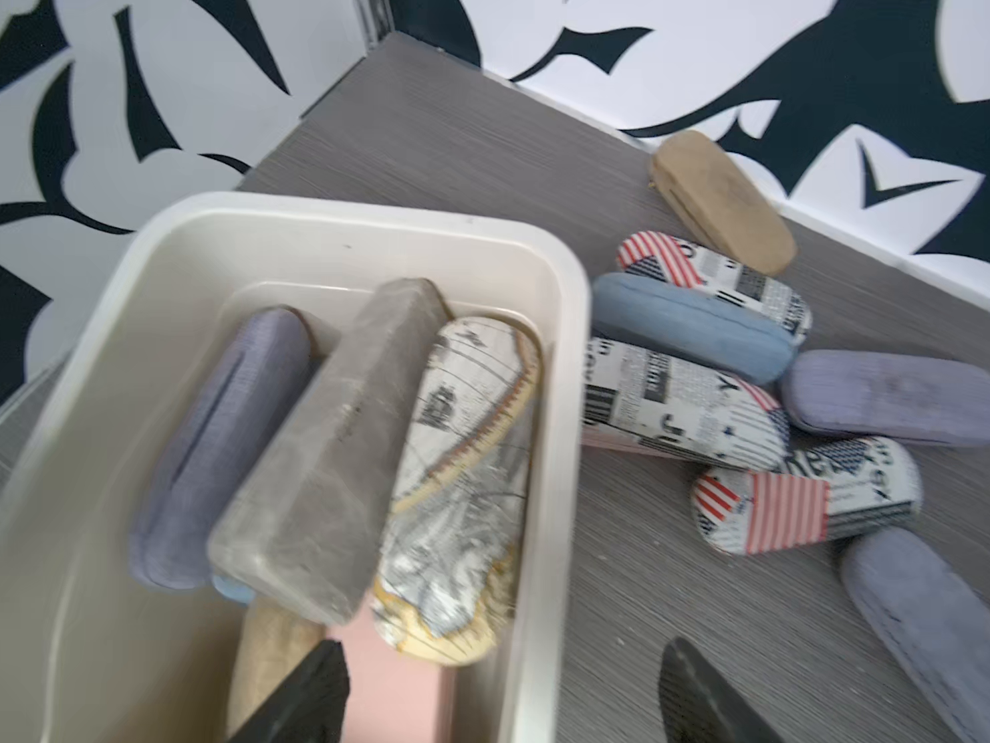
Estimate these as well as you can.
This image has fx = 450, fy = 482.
Q: Someone wants to drag the storage box near (64, 695) to the blue case near (662, 317). Do they drag it right or left in the picture?
A. right
B. left
A: A
Q: Across the image, toward the lilac case near (920, 400), which way does the blue case near (662, 317) need to go? Left or right?
A. left
B. right
A: B
Q: To bring the lilac case near (920, 400) over to the storage box near (64, 695), does the robot need to move it down or up in the image?
A. up
B. down
A: B
Q: Tell me if the storage box near (64, 695) is up or down from the blue case near (662, 317) in this photo.
A. down
B. up
A: A
Q: Is the lilac case near (920, 400) farther from the camera or closer to it than the storage box near (64, 695)?
A. farther
B. closer
A: A
Q: Destination is the storage box near (64, 695). Moving the blue case near (662, 317) there: closer to the camera or farther from the camera?
A. closer
B. farther
A: A
